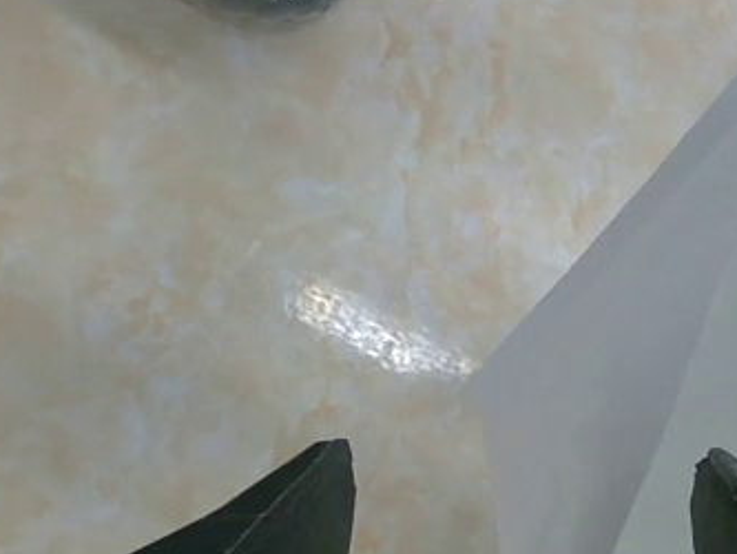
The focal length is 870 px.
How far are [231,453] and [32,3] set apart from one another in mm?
214

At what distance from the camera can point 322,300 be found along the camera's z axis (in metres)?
0.411

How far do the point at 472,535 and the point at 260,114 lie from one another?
22.2 centimetres

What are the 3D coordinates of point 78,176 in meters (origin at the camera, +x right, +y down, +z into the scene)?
(-0.122, -0.042, 0.400)

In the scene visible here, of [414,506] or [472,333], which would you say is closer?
[414,506]

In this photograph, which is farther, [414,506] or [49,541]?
[414,506]

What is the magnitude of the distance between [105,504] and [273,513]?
280 millimetres

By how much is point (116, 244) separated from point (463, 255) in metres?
0.159

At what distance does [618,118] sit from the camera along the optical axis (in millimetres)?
477

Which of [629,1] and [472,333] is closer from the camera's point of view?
[472,333]

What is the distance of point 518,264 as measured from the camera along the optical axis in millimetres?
439

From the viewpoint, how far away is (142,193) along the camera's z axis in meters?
0.405

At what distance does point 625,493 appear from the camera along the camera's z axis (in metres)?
0.153

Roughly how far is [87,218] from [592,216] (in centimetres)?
24.5

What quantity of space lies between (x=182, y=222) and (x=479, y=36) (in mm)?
185

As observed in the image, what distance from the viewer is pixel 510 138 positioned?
457 millimetres

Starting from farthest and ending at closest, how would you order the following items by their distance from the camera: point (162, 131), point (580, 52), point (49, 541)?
point (580, 52), point (162, 131), point (49, 541)

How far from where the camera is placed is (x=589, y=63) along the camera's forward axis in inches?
18.94

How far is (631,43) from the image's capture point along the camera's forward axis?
0.492m

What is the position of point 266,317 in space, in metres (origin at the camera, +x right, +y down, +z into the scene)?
(-0.044, 0.019, 0.403)

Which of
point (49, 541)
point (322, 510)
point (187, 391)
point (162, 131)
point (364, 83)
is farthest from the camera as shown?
point (364, 83)

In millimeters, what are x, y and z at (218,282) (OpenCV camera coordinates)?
(-65, 3, 402)

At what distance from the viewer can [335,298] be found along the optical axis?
412 millimetres
